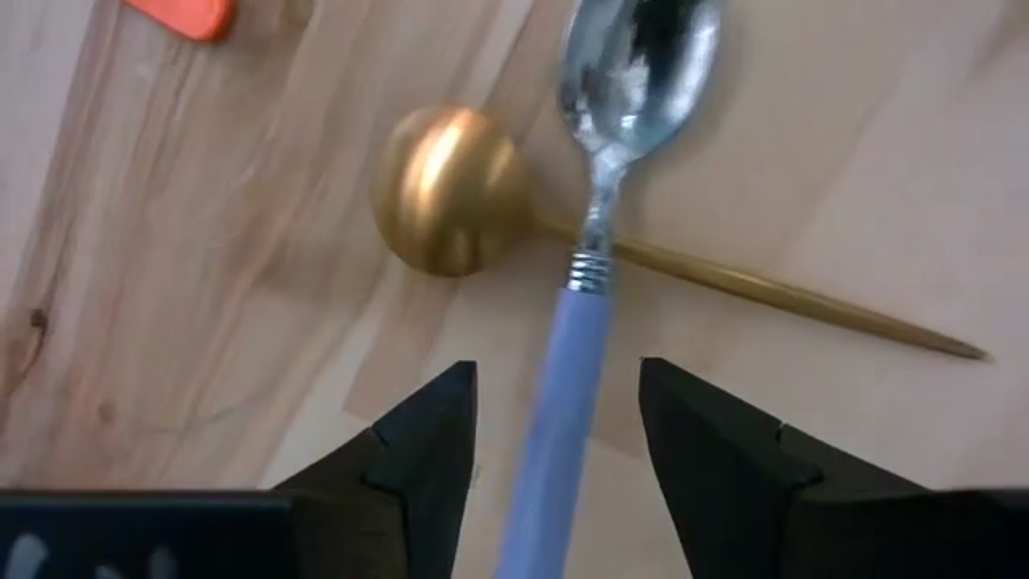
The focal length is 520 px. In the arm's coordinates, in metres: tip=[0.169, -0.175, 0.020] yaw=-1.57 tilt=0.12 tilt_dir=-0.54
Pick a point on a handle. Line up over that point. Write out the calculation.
Handle: pixel (537, 531)
Going straight down, the gripper lands at: (559, 367)
Gap right in the image ≈ -0.006 m
Gap up in the image ≈ -0.037 m
Image right, in the arm's axes = (cos(yaw), sin(yaw)) = (cos(-1.57), sin(-1.57)) = (0.001, -1.000)
Image up, in the arm's axes = (-sin(yaw), cos(yaw)) = (1.000, 0.001)
Move = gap right · image right + gap up · image up = -0.006 · (0.001, -1.000) + (-0.037) · (1.000, 0.001) = (-0.037, 0.006) m
New position = tip + move = (0.169, -0.175) + (-0.037, 0.006) = (0.132, -0.169) m
Distance to move = √((-0.037)² + 0.006²) = 0.037 m
Lined up already (within 0.02 m)? 0.037 ≥ 0.02, so no
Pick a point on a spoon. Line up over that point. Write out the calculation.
Spoon: pixel (455, 216)
Going straight down, the gripper lands at: (559, 367)
Gap right in the image ≈ -0.023 m
Gap up in the image ≈ 0.034 m
Image right, in the arm's axes = (cos(yaw), sin(yaw)) = (cos(-1.57), sin(-1.57)) = (0.001, -1.000)
Image up, in the arm's axes = (-sin(yaw), cos(yaw)) = (1.000, 0.001)
Move = gap right · image right + gap up · image up = -0.023 · (0.001, -1.000) + 0.034 · (1.000, 0.001) = (0.034, 0.023) m
New position = tip + move = (0.169, -0.175) + (0.034, 0.023) = (0.203, -0.152) m
Distance to move = √(0.034² + 0.023²) = 0.041 m
Lined up already (within 0.02 m)? 0.041 ≥ 0.02, so no
